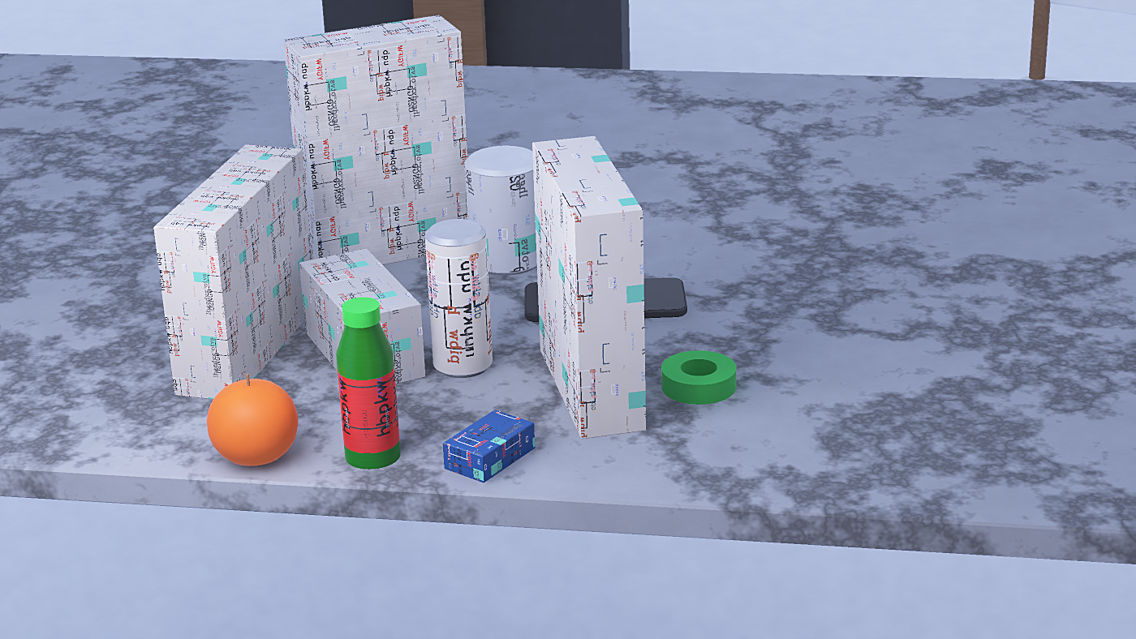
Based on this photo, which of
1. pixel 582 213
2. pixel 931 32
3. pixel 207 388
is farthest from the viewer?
pixel 931 32

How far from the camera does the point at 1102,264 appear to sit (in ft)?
6.677

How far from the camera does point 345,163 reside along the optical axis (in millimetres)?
2022

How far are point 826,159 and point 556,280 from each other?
2.015 feet

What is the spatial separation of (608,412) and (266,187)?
37.3 cm

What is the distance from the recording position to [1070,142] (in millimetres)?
2326

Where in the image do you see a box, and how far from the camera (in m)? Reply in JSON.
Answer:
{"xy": [379, 135], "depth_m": 2.025}

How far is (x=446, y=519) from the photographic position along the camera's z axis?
169.4 cm

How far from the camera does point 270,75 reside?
2604 mm

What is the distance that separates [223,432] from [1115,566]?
5.996 feet

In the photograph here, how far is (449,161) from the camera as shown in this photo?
206.7 cm

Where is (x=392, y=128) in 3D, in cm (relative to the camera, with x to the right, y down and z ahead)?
(-17.0, -18.4, 202.8)

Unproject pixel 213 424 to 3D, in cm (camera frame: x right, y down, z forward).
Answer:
(-28.7, 8.5, 170.2)

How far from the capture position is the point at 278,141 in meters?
2.399

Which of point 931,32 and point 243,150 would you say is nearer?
point 243,150

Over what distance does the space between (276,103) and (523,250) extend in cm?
59.4

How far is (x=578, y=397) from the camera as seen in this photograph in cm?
174.2

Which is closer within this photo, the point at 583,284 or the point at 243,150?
the point at 583,284
